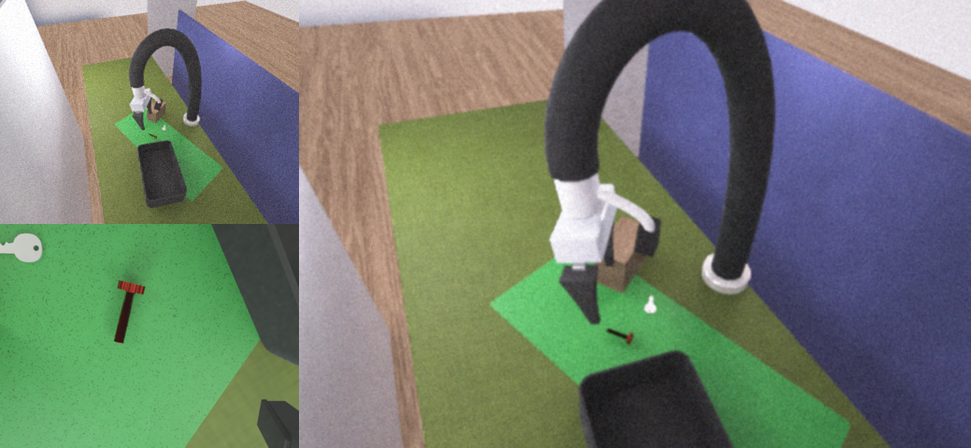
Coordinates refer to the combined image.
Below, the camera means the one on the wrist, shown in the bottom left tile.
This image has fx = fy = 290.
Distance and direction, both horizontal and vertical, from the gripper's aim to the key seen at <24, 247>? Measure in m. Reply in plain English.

0.075 m left and 0.051 m up, then it's aligned.

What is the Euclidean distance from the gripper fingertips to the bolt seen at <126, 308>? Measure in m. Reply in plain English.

approx 0.103 m

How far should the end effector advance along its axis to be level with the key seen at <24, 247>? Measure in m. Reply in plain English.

0.113 m along the approach axis.

